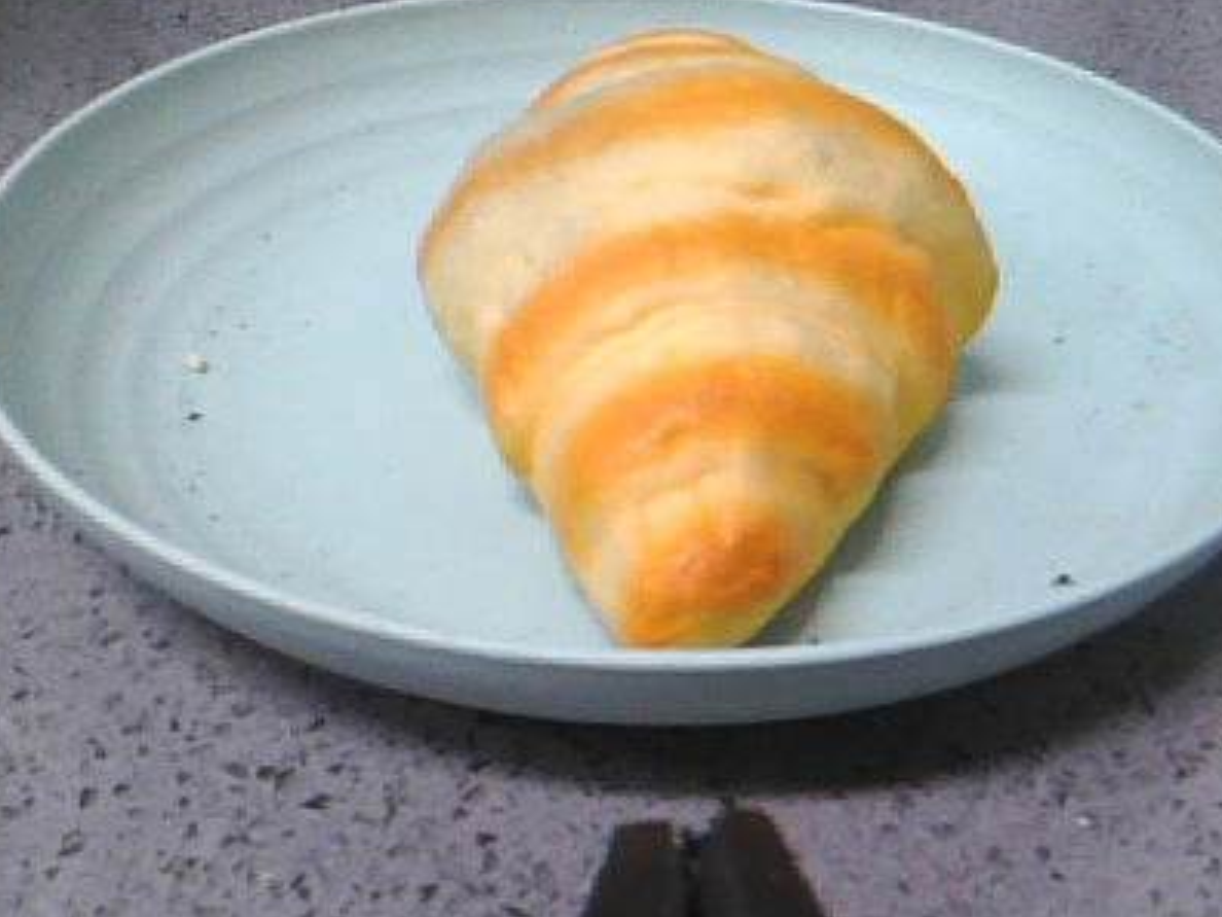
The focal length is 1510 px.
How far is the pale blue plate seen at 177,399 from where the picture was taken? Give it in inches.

Around 9.2 inches.

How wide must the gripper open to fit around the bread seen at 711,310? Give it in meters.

Looks like 0.074 meters.

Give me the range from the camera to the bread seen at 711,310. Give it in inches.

It's roughly 7.6 inches from the lens.

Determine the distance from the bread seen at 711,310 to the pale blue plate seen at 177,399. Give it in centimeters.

Around 9.2 centimeters, point to point.

